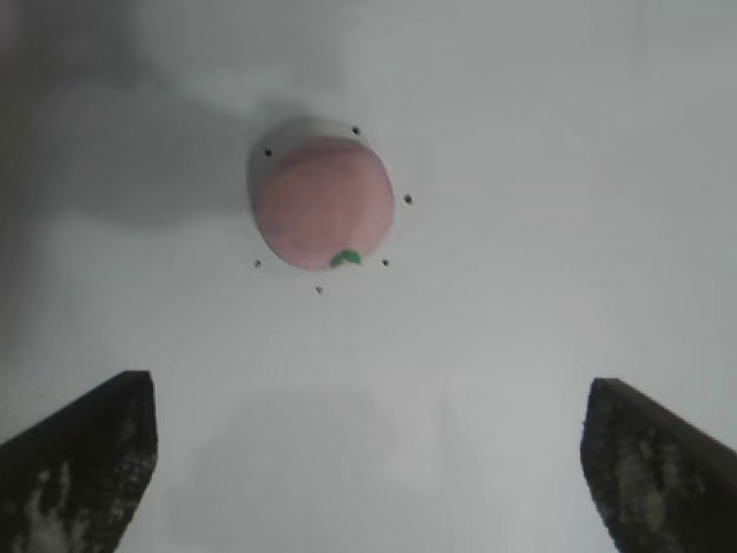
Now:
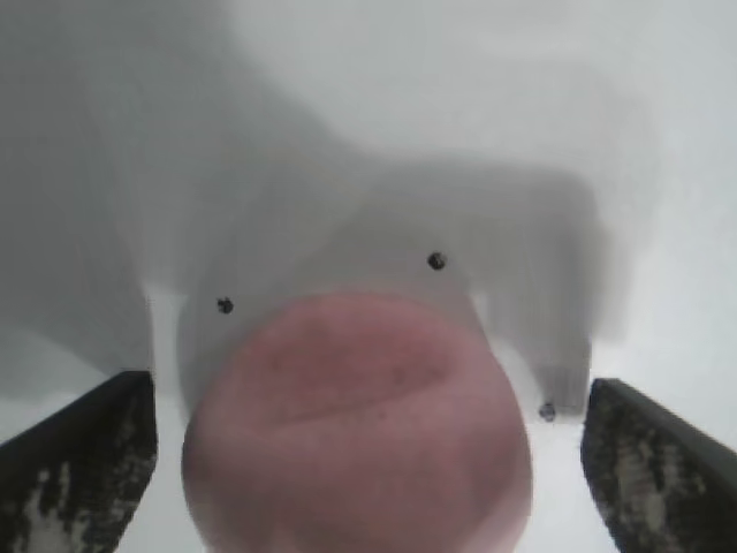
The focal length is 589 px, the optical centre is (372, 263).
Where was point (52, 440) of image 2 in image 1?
on the gripper
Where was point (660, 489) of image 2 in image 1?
on the gripper
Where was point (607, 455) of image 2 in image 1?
on the gripper
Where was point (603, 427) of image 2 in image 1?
on the gripper
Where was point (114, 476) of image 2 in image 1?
on the gripper
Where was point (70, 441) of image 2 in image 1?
on the gripper
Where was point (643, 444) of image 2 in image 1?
on the gripper
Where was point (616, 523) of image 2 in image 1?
on the gripper
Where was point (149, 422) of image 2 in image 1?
on the gripper
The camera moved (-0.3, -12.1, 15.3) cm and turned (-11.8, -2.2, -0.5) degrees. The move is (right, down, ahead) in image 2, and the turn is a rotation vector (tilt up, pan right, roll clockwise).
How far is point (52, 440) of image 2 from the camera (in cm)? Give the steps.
Same point in image 1: it moves with the camera, so can't triangulate
Depth by eye: about 8.8 cm
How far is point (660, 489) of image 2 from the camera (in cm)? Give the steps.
Same point in image 1: it moves with the camera, so can't triangulate
Depth by eye: about 9.5 cm
